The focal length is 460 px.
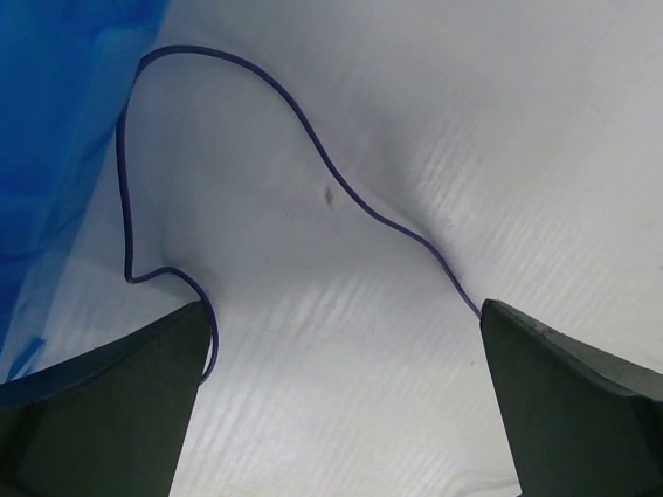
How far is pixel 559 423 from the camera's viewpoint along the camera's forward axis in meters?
0.09

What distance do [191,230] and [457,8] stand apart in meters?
0.10

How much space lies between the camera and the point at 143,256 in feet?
0.46

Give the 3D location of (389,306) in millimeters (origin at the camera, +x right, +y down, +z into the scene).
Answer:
(20, 20, 157)

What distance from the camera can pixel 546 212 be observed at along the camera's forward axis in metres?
0.15

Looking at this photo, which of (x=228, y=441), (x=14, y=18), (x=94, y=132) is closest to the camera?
(x=14, y=18)

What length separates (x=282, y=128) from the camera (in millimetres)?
130

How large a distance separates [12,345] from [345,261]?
90 mm

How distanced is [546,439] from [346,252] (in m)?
0.08

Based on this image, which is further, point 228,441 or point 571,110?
point 228,441

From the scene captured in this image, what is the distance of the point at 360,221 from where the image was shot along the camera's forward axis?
0.14 meters

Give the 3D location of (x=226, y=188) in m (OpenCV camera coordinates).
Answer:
(-0.030, -0.017, 0.135)

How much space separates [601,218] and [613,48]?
0.179 ft

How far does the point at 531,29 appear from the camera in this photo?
129 millimetres

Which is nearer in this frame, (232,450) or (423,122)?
(423,122)

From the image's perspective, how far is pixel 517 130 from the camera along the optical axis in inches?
5.48

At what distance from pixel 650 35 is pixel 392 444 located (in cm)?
16.7

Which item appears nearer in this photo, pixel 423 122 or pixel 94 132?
pixel 94 132

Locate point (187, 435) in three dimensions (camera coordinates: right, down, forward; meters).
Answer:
(-0.052, 0.068, 0.167)

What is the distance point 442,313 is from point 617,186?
7.4cm

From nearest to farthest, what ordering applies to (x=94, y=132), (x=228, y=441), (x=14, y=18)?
(x=14, y=18) → (x=94, y=132) → (x=228, y=441)

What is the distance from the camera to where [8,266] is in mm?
84

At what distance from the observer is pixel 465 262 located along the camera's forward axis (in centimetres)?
15.5
